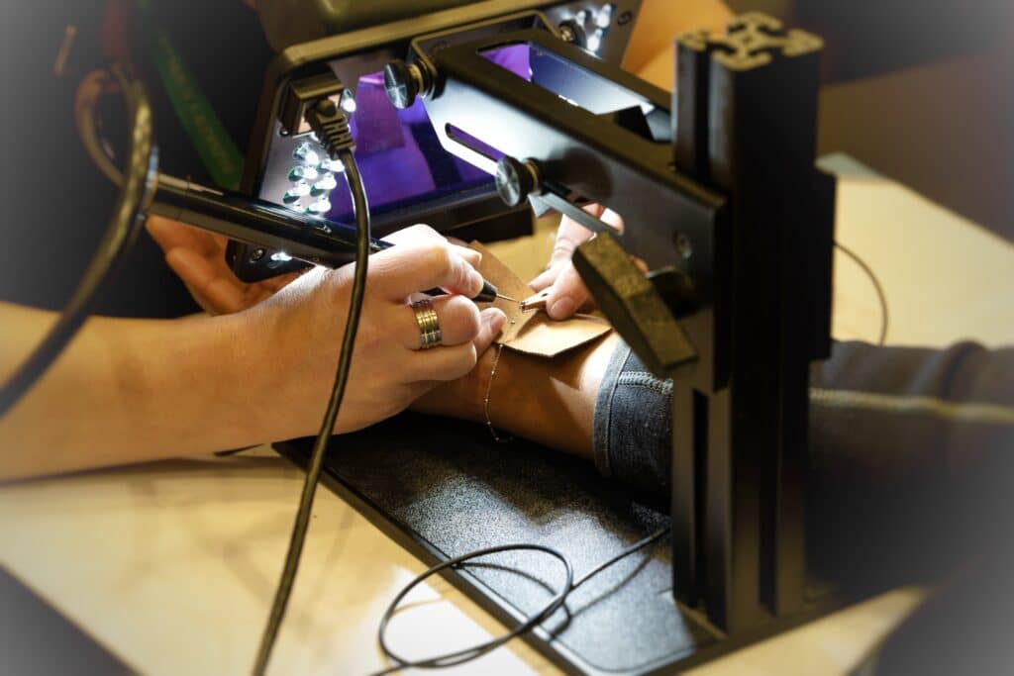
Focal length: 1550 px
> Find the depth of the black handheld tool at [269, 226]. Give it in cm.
around 68.7 cm
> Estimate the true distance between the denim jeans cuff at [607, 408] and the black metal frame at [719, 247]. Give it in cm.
around 16.1 cm
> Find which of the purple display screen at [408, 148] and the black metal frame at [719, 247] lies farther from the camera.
the purple display screen
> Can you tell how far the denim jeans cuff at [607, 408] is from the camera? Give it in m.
around 0.701 m
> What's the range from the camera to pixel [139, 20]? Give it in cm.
around 88.0 cm
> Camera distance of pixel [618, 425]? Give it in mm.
around 693 mm
